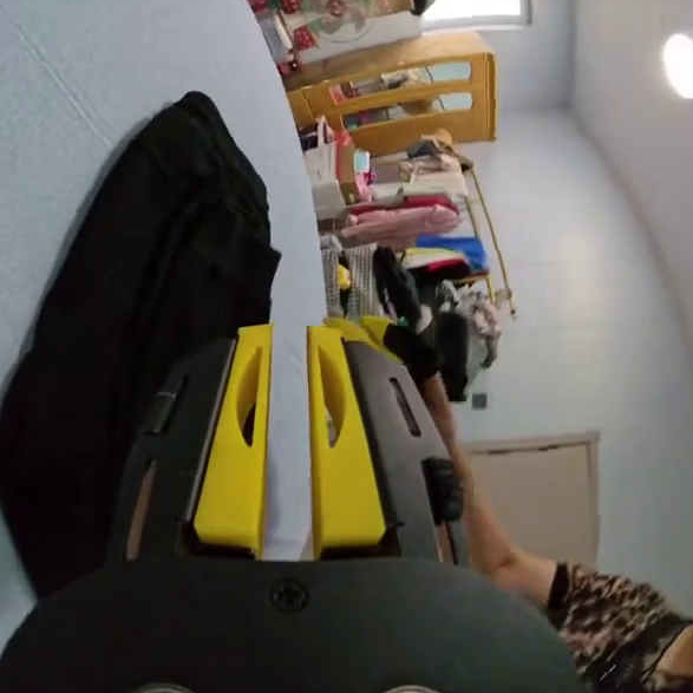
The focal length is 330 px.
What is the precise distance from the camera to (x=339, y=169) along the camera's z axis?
2.158m

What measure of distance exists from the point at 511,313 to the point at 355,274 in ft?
4.224

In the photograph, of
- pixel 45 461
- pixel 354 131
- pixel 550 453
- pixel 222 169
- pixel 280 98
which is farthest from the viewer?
pixel 354 131

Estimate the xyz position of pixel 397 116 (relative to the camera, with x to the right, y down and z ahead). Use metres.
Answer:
(0.586, -2.242, 2.856)

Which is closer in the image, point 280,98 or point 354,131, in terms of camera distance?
point 280,98

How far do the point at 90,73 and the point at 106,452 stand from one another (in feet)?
1.002

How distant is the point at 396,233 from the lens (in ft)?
7.232

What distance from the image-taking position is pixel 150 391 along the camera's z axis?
8.58 inches

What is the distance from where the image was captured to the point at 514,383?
7.066 ft

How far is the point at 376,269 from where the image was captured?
5.200 feet

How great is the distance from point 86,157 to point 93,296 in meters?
0.116

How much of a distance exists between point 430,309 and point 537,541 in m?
1.613

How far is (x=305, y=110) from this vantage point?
2.500 m

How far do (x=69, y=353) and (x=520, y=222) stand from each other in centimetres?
303.1

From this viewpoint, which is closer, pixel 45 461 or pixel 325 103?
pixel 45 461

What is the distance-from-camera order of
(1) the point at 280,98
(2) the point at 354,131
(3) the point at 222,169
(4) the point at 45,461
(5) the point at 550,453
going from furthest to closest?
1. (2) the point at 354,131
2. (5) the point at 550,453
3. (1) the point at 280,98
4. (3) the point at 222,169
5. (4) the point at 45,461

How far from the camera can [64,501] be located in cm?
14.1

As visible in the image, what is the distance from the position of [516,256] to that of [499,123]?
1720 millimetres

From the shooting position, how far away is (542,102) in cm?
276.6

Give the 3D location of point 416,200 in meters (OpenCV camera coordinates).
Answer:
(0.481, -0.945, 2.071)

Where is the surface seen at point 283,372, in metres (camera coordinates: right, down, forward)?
(-0.093, 0.039, 0.496)

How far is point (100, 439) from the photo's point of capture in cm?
17.4

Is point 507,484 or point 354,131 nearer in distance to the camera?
point 507,484
